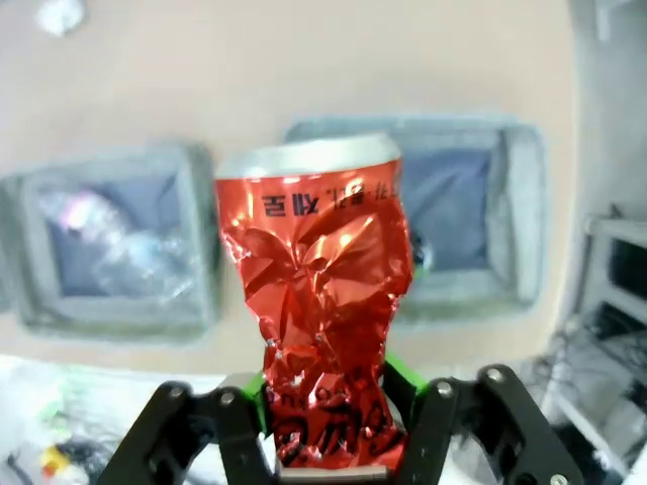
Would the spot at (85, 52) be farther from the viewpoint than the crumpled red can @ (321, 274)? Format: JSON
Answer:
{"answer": true}
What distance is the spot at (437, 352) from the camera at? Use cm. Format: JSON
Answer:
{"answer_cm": 48.7}
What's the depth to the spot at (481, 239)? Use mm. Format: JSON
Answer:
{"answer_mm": 440}
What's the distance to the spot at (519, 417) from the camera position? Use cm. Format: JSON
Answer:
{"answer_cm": 8.6}
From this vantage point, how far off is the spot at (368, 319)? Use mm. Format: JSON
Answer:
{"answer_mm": 108}
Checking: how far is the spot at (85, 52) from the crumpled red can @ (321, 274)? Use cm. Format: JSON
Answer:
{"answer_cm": 47.6}
